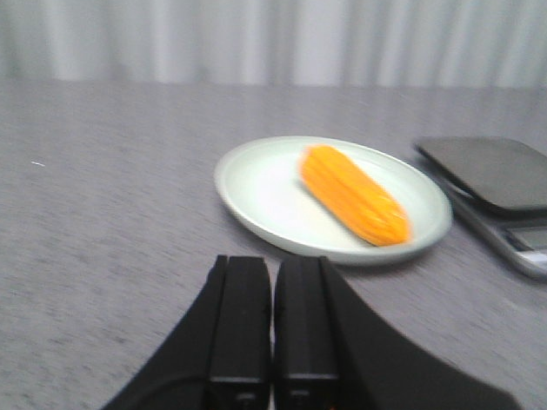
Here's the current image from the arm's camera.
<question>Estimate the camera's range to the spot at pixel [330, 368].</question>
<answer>79mm</answer>
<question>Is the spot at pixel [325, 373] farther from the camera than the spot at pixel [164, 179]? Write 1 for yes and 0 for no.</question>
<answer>0</answer>
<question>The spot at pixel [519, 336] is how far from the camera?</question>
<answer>278mm</answer>
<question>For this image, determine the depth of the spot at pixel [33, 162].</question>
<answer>424mm</answer>
